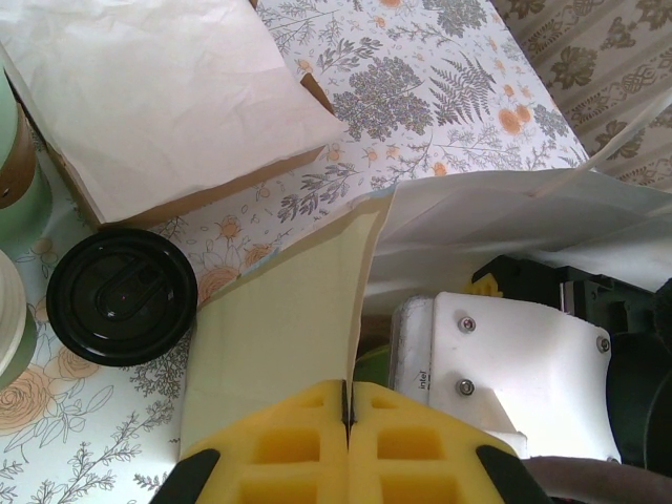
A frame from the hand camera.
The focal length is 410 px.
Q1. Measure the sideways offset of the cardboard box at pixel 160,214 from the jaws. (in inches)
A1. 5.3 inches to the left to line up with the cardboard box at pixel 160,214.

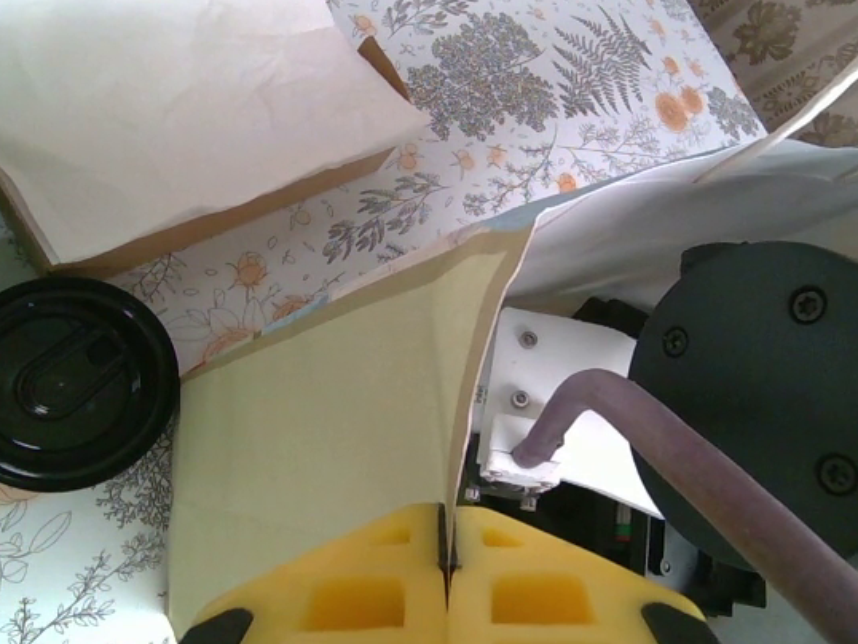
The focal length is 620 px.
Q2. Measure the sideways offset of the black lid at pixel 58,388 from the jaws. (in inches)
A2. 6.6 inches to the left to line up with the black lid at pixel 58,388.

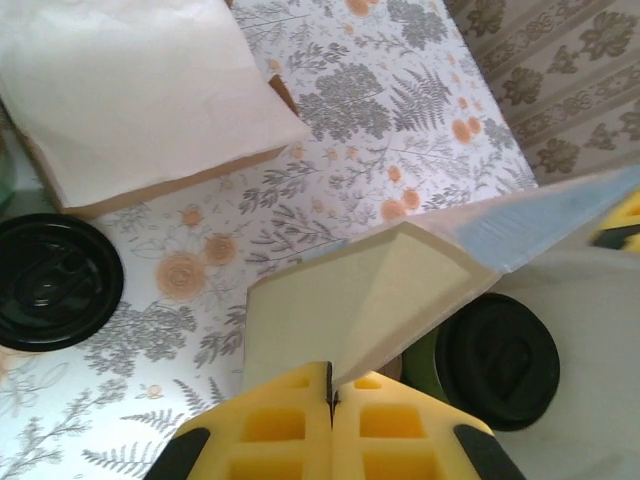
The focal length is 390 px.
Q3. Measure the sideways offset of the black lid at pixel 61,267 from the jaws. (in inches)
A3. 7.3 inches to the left to line up with the black lid at pixel 61,267.

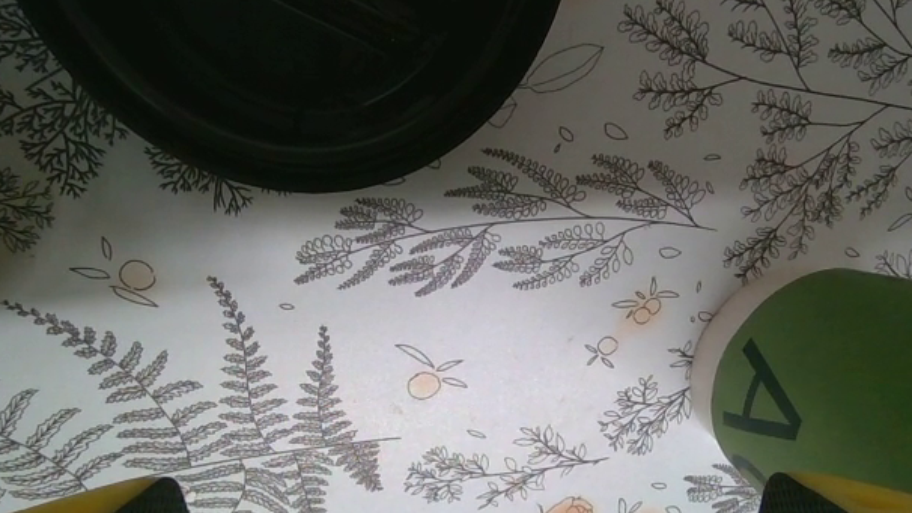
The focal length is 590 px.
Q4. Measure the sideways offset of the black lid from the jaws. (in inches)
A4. 1.4 inches to the left to line up with the black lid.

